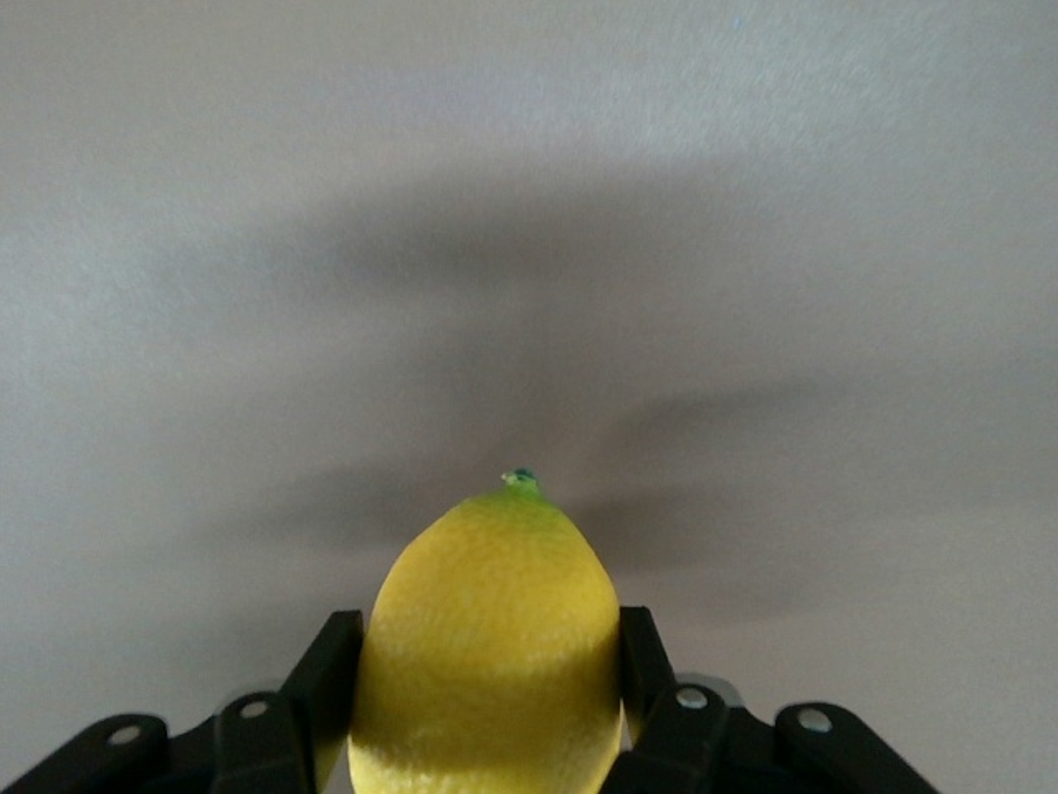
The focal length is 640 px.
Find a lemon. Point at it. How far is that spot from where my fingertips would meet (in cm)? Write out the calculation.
Where the fingertips would meet: pixel (490, 632), depth ≈ 16.4 cm
Lemon: pixel (490, 690), depth ≈ 12.2 cm
Ahead = object depth - fingertip depth = 12.2 - 16.4 = -4.2 cm
Right of the fingertips ≈ 0.3 cm
Down from the fingertips ≈ -0.4 cm
Total distance = √(ahead² + right² + down²) = √((-4.2)² + 0.3² + (-0.4)²) = 4.2 cm
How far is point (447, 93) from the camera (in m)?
0.17
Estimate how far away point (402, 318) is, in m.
0.19
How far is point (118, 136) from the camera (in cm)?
18.5
